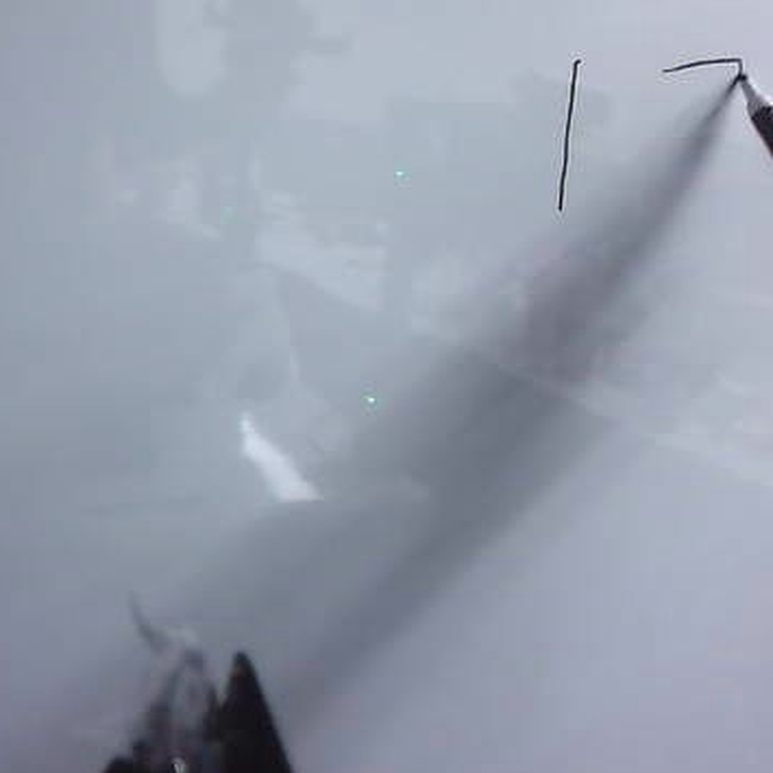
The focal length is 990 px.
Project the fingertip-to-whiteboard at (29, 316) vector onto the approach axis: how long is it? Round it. 0.27 m
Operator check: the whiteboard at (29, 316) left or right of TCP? left
